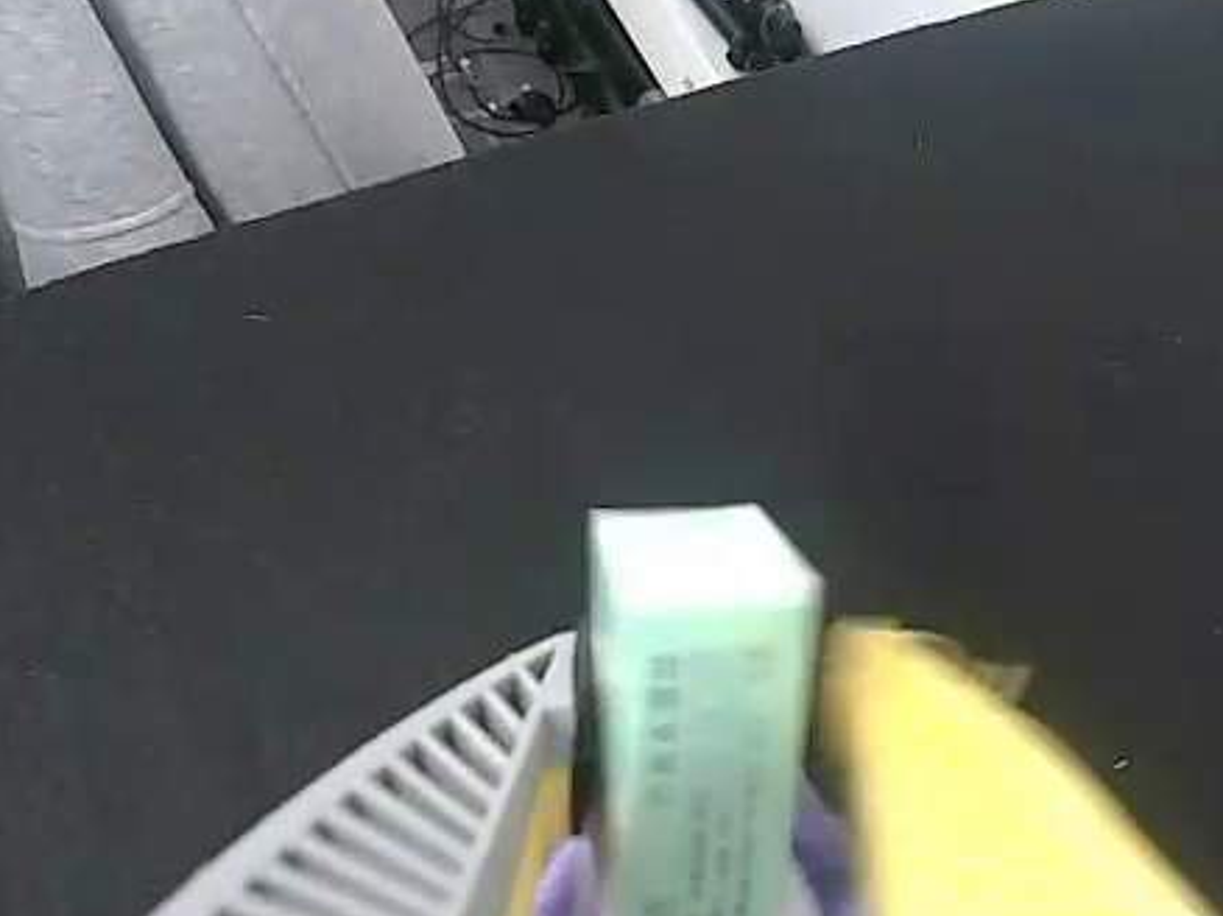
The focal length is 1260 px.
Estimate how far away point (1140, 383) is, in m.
0.401
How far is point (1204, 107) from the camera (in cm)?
46.2
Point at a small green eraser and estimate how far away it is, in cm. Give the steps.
Pixel: (705, 601)
Edges: (604, 770), (799, 770)
Apparent span = 799 − 604 = 195 px
Real span ≈ 1.8 cm
Distance from the camera = focal length × real span / apparent span = 1260 × 1.8 / 195 = 11.6 cm
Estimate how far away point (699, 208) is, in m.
0.429
